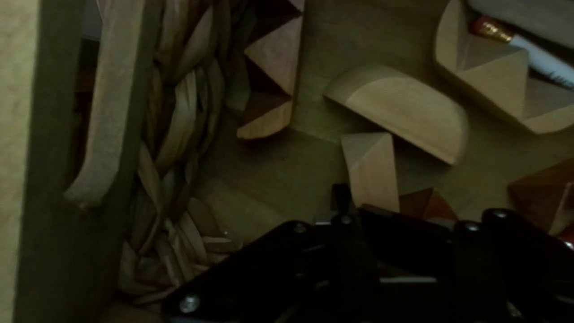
Q1. Is the spot at pixel x=466, y=192 at a shallower depth than the pale narrow block at x=371, y=175? Reply YES or NO.
A1. NO

Q2. Is the basket wall at x=184, y=114 at a shallower depth than the spot at pixel x=289, y=169? Reply YES or NO.
A2. YES

Q3. Is the spot at pixel x=117, y=161 at a shallower depth than the white pencil-like stick at x=538, y=58? Reply YES or NO.
A3. YES

Q4. I need to know if the pale half-round block at x=399, y=112 is closer than 6.2 centimeters to the camera. Reply YES or NO.
A4. NO

Q5. What is the depth value of the spot at pixel x=394, y=67?
A5. 15.8 centimeters

Q6. what depth is the spot at pixel x=326, y=109 at
A6. 16.6 centimeters

